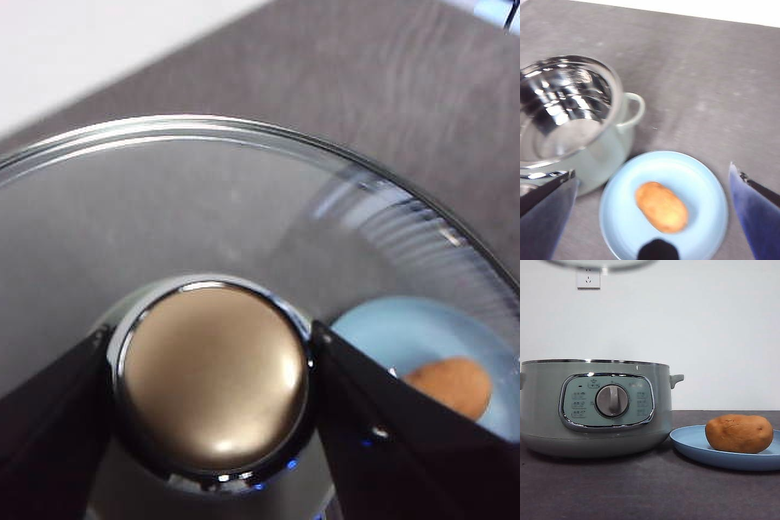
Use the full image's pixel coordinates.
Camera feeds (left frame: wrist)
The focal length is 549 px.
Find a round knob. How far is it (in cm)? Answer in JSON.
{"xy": [212, 378], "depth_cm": 10.1}
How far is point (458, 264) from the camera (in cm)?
20.5
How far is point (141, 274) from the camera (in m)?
0.482
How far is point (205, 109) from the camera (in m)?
0.760
